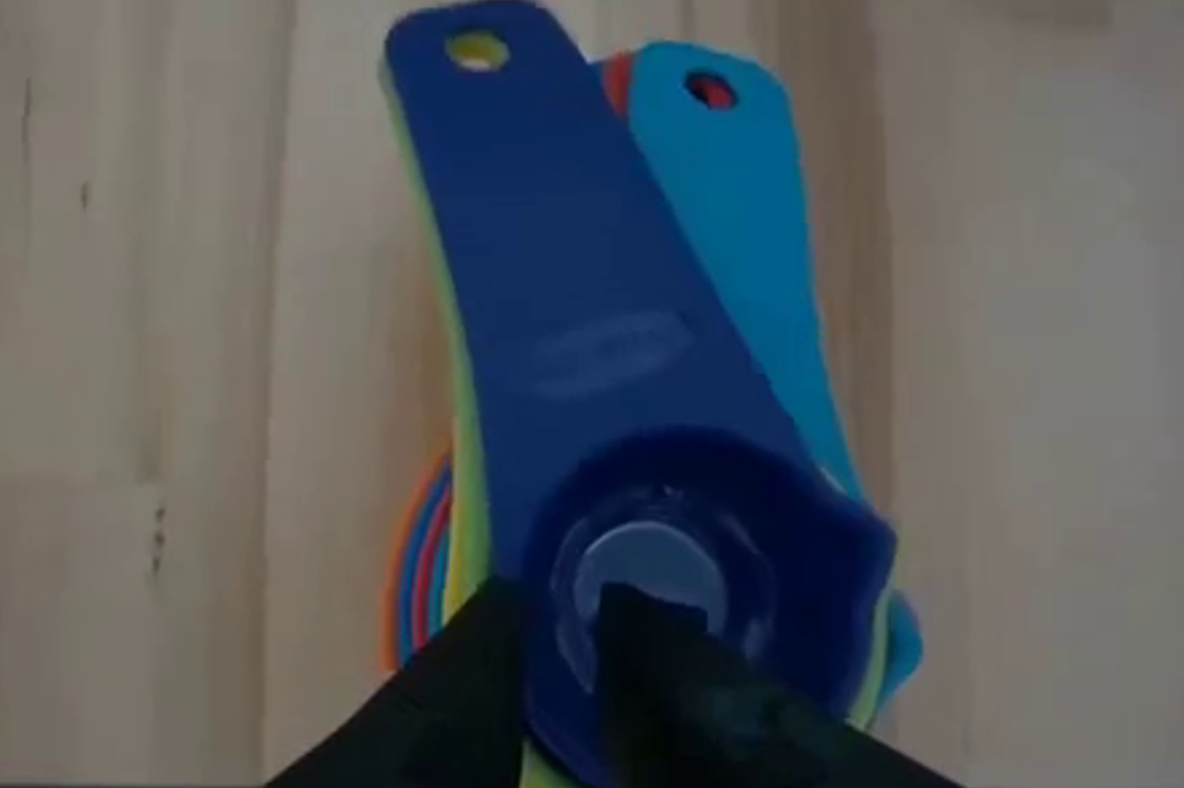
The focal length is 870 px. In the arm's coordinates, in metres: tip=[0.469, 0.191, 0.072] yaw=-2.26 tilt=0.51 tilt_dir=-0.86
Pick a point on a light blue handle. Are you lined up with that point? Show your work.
Light blue handle: at (762, 232)
Going straight down, the gripper lands at: (567, 630)
Error right in the image ≈ 0.031 m
Error up in the image ≈ 0.059 m
Image right, in the arm's axes = (cos(yaw), sin(yaw)) = (cos(-2.26), sin(-2.26)) = (-0.636, -0.772)
Image up, in the arm's axes = (-sin(yaw), cos(yaw)) = (0.772, -0.636)
Move = error right * image right + error up * image up = 0.031 * (-0.636, -0.772) + 0.059 * (0.772, -0.636) = (0.026, -0.061) m
Goal = tip + move = (0.469, 0.191) + (0.026, -0.061) = (0.495, 0.130) m
Distance to move = sqrt(0.026^2 + (-0.061)^2) = 0.066 m
Lined up (within 0.02 m)? 0.066 >= 0.02, so no
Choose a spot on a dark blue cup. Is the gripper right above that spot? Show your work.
Dark blue cup: at (709, 563)
Going straight down, the gripper lands at: (567, 630)
Error right in the image ≈ 0.021 m
Error up in the image ≈ 0.009 m
Image right, in the arm's axes = (cos(yaw), sin(yaw)) = (cos(-2.26), sin(-2.26)) = (-0.636, -0.772)
Image up, in the arm's axes = (-sin(yaw), cos(yaw)) = (0.772, -0.636)
Move = error right * image right + error up * image up = 0.021 * (-0.636, -0.772) + 0.009 * (0.772, -0.636) = (-0.006, -0.022) m
Goal = tip + move = (0.469, 0.191) + (-0.006, -0.022) = (0.463, 0.169) m
Distance to move = sqrt((-0.006)^2 + (-0.022)^2) = 0.023 m
Lined up (within 0.02 m)? 0.023 >= 0.02, so no
